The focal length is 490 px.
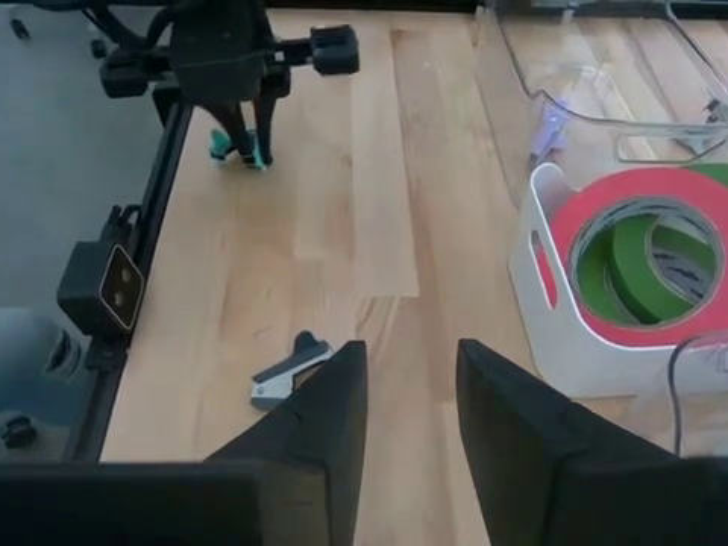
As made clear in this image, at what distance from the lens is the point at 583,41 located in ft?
1.879

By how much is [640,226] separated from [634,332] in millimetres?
79

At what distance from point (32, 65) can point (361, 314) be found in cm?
227.2

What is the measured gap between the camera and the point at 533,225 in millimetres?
309

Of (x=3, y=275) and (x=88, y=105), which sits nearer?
(x=3, y=275)

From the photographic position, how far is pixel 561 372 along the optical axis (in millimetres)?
297

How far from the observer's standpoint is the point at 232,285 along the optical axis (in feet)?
1.164

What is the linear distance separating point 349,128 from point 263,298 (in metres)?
0.199

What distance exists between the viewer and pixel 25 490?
3.5 centimetres

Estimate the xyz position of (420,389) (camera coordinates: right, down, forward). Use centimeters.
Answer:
(3.6, 7.4, 31.3)

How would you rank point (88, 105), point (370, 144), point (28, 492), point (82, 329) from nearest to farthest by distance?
point (28, 492)
point (82, 329)
point (370, 144)
point (88, 105)

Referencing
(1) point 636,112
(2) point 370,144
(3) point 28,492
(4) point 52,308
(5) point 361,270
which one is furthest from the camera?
(4) point 52,308

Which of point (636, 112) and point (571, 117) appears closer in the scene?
point (571, 117)

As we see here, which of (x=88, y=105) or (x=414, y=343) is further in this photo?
(x=88, y=105)

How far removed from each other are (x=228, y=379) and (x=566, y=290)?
0.690ft

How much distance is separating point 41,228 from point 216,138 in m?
1.350

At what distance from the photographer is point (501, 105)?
489mm

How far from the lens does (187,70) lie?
0.987 feet

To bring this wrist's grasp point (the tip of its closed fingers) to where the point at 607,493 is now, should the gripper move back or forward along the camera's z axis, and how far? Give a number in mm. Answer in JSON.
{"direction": "back", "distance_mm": 58}

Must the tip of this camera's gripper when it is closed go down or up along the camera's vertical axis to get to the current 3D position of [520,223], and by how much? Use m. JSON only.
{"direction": "up", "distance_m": 0.053}

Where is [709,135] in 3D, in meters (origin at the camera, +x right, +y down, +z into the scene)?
(0.224, -0.089, 0.315)

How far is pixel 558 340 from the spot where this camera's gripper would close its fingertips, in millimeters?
207

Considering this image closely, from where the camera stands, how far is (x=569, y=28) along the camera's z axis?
59.0cm

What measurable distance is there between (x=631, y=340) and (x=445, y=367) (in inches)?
4.39

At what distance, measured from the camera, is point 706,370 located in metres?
0.244

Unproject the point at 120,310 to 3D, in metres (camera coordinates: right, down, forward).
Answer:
(-0.152, 0.023, 0.309)

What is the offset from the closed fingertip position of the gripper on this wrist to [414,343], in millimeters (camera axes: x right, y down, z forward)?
(23, 28, 223)
